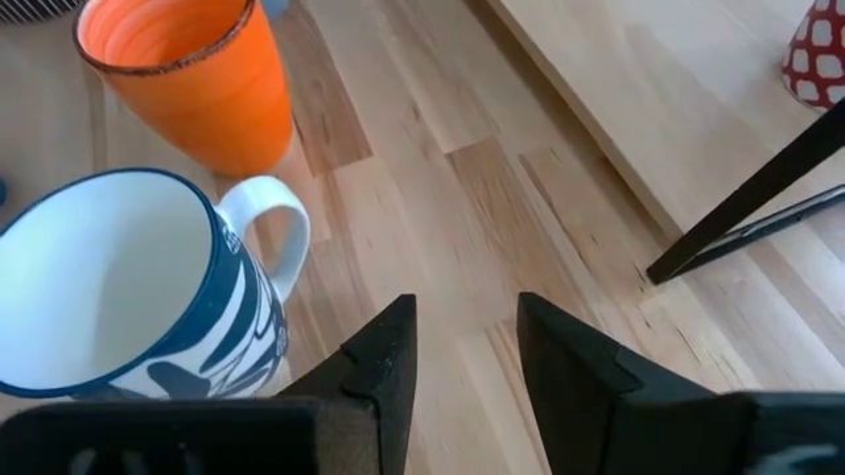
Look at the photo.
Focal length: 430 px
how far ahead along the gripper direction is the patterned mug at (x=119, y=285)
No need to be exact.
Estimated 6 centimetres.

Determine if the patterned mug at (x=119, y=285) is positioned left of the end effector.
yes

